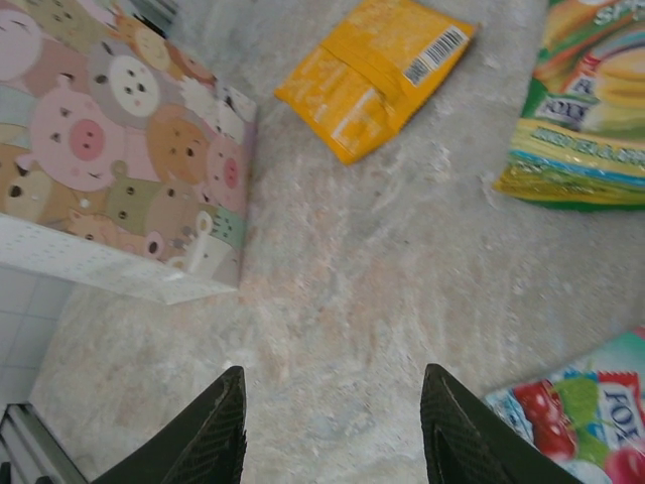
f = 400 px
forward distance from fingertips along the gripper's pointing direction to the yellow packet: 0.249 metres
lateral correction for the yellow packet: right
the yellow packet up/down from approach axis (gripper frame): up: 0.046 metres
